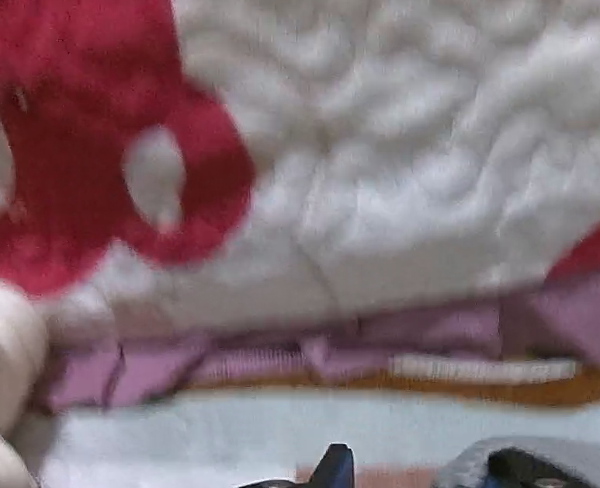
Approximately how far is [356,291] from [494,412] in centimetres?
7.4

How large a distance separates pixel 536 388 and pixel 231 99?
0.543ft

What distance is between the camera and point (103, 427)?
0.235 metres

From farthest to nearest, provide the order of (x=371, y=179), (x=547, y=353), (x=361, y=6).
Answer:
(x=547, y=353) → (x=371, y=179) → (x=361, y=6)

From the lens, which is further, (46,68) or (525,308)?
(525,308)

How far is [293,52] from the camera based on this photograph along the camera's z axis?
0.607ft

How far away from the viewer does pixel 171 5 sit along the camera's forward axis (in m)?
0.179

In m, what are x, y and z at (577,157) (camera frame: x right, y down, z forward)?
(0.097, -0.034, 0.189)

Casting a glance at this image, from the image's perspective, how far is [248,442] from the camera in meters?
0.220

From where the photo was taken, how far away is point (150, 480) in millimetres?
209

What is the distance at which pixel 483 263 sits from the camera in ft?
0.715

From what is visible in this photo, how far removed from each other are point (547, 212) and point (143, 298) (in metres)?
0.170

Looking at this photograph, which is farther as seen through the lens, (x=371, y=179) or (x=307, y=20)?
(x=371, y=179)

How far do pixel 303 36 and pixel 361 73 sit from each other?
0.076ft

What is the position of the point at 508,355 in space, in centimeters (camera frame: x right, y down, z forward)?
(9.0, 4.8, 23.6)

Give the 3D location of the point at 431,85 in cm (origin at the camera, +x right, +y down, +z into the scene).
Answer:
(4.2, -5.3, 18.5)

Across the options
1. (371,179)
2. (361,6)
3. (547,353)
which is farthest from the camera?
(547,353)

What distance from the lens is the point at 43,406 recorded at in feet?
0.815

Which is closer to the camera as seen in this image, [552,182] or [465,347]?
[552,182]

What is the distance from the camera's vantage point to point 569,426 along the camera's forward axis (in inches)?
7.92

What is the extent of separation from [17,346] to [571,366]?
25.1 cm

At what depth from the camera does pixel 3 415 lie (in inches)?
8.84
